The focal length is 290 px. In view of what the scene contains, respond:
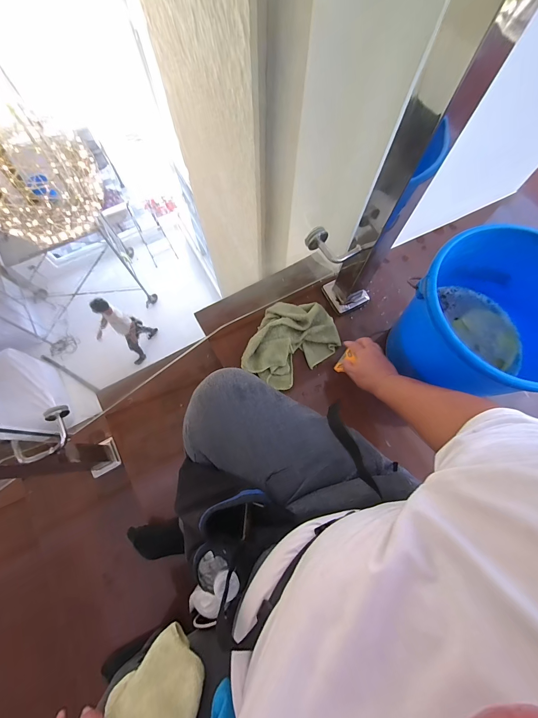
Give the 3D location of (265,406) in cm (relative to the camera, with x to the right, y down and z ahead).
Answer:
(-0.5, 7.4, 45.3)

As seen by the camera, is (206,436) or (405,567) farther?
(206,436)

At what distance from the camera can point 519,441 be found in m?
0.227

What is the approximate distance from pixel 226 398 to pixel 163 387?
363 mm

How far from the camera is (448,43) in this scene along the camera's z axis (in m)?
0.260

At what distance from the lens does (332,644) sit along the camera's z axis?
7.26 inches

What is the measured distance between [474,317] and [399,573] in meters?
0.543

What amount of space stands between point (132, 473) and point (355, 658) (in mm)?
636

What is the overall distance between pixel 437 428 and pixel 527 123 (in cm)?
83.5

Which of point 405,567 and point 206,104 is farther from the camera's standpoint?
point 206,104

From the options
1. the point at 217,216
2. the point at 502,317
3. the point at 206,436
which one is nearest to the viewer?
the point at 206,436

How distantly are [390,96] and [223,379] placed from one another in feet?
1.467

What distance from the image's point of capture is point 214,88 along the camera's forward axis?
122.4 cm

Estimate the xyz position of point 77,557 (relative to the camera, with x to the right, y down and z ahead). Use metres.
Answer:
(-0.507, 0.525, 0.766)

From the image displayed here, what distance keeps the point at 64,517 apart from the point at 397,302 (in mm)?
1020

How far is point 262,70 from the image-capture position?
997 millimetres

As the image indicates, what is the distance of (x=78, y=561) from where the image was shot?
765 mm

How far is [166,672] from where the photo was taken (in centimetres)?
36.6

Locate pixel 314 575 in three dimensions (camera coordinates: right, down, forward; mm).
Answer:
(35, 166, 223)

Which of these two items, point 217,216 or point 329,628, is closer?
point 329,628

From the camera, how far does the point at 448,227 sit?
2.453ft

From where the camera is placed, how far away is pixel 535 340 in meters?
0.522

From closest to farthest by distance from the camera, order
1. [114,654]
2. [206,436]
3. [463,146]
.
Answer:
[206,436], [114,654], [463,146]
